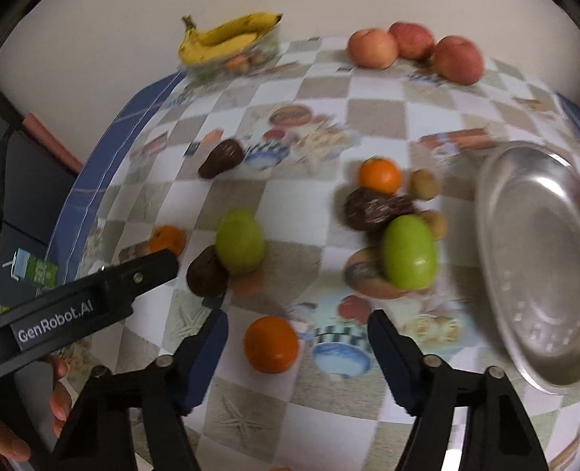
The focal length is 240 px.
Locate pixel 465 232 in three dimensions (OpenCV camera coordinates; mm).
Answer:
(142, -5, 158)

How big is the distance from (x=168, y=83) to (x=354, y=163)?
545 mm

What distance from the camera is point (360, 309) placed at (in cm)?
15.8

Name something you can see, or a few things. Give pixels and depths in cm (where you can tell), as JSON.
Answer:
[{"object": "orange", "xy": [271, 344], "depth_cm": 13.5}, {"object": "steel tray", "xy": [540, 264]}]

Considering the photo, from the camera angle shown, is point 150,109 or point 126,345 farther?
point 150,109

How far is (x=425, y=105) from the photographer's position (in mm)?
213

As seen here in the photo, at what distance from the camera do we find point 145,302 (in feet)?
0.693

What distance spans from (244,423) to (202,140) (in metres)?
0.317

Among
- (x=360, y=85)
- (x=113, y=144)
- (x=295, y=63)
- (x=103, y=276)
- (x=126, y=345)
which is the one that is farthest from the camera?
(x=113, y=144)

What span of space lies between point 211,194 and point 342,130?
0.498 ft

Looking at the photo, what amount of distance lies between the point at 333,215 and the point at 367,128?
4.23 inches

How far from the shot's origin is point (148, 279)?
110 mm

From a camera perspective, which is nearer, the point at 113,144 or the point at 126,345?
the point at 126,345

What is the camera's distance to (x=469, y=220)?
0.161 metres

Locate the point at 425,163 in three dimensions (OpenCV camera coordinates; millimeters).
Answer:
(125, -69, 192)

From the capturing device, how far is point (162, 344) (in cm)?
18.7

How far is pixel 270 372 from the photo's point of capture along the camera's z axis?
13.5 cm

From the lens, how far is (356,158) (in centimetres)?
21.2
